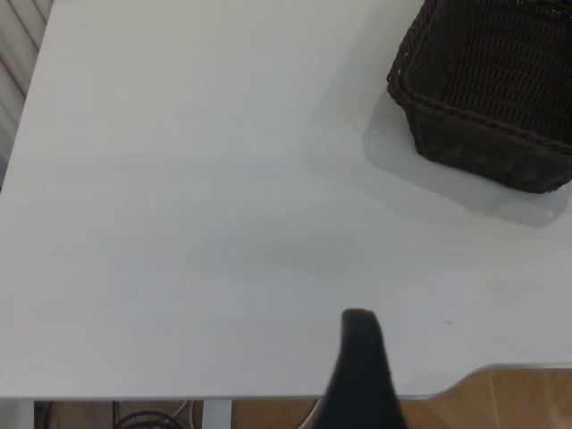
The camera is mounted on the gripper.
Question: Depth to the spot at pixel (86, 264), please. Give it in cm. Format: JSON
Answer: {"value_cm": 51.8}

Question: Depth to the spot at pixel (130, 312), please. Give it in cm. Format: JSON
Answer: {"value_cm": 49.7}

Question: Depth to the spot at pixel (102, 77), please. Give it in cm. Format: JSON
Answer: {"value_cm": 61.4}

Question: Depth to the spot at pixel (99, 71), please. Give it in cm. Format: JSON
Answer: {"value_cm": 61.7}

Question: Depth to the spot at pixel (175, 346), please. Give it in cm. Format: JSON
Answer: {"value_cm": 48.2}

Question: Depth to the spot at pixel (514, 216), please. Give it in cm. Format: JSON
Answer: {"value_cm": 52.7}

